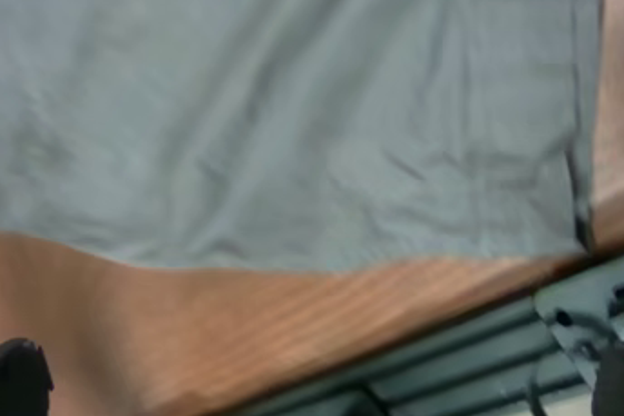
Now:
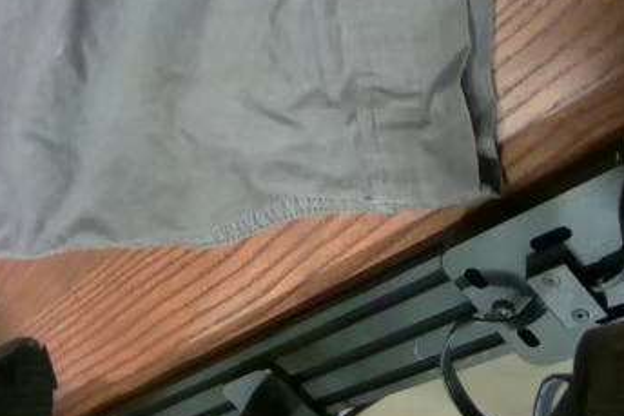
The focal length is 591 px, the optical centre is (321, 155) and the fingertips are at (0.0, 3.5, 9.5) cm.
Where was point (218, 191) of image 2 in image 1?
[347, 227]
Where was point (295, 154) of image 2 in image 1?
[417, 202]
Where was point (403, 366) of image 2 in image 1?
[485, 398]
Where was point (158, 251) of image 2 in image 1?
[279, 277]
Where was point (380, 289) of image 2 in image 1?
[472, 324]
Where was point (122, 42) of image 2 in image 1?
[289, 99]
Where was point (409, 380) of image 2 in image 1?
[489, 413]
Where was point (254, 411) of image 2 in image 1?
out of view
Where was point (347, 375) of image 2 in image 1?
[432, 404]
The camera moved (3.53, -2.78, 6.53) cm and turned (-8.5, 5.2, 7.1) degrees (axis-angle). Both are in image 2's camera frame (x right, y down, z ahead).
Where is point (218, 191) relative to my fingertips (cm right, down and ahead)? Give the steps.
Same point in image 1: (347, 227)
Lens distortion: small
Without the rotation = (347, 227) rotated by (8.5, -5.2, -7.1) degrees = (297, 139)
Shift in x = 297 - 218 = 79 px
Pixels from centre = 297 - 321 = -24 px
Depth = (focal length × move right - pixels from centre × move ahead) / shift = (591 × 3.53 - (-24) × 6.53) / 79 = (2086.23 - (-156.72)) / 79 = 2242.95 / 79 = 28.4 cm
Right of the camera = (x - centre x) × depth / focal length = (218 - 321) × 28.4 / 591 = -4.9 cm
Down from the camera = (y - centre y) × depth / focal length = (191 - 155) × 28.4 / 591 = 1.7 cm
Offset = (right, down, depth) - fingertips = (-4.9, 1.7, 28.4) - (0.0, 3.5, 9.5) = (-4.9, -1.8, 18.9) cm
Between the fingers? no
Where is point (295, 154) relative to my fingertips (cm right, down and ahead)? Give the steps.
Same point in image 1: (417, 202)
Lens distortion: small
Without the rotation = (417, 202) rotated by (8.5, -5.2, -7.1) degrees = (362, 105)
Shift in x = 362 - 295 = 67 px
Pixels from centre = 362 - 321 = 41 px
Depth = (focal length × move right - pixels from centre × move ahead) / shift = (591 × 3.53 - 41 × 6.53) / 67 = (2086.23 - 267.73) / 67 = 1818.5 / 67 = 27.1 cm
Right of the camera = (x - centre x) × depth / focal length = (295 - 321) × 27.1 / 591 = -1.2 cm
Down from the camera = (y - centre y) × depth / focal length = (154 - 155) × 27.1 / 591 = 0.0 cm
Offset = (right, down, depth) - fingertips = (-1.2, 0.0, 27.1) - (0.0, 3.5, 9.5) = (-1.2, -3.5, 17.6) cm
Between the fingers? no
